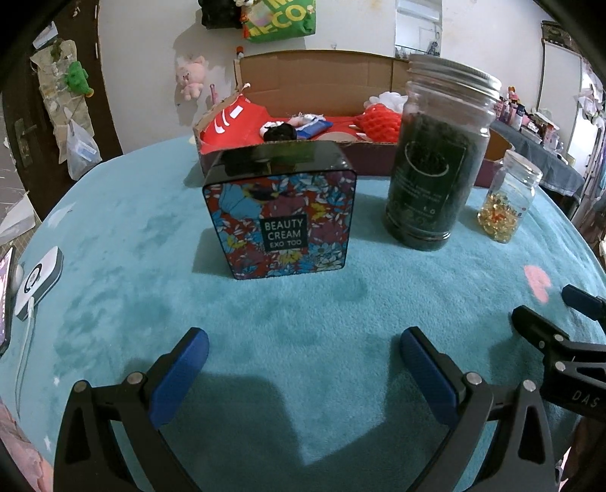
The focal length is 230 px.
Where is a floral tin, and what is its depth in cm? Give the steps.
Location: (280, 212)
Edges: (210, 216), (354, 201)
Size in pixels = √((354 - 210)² + (216 - 201)²) = 145 px
Actual size ≈ 6.8 cm
Depth = focal length · actual size / size in pixels = 230 · 6.8 / 145 = 10.8 cm
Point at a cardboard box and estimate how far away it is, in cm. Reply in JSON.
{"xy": [311, 76], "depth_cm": 32.0}
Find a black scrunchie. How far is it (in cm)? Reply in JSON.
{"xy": [278, 133], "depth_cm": 22.1}
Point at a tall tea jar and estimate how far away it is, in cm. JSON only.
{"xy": [436, 159], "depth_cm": 10.5}
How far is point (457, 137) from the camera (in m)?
0.090
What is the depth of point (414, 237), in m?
0.147
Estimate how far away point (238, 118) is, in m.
0.288
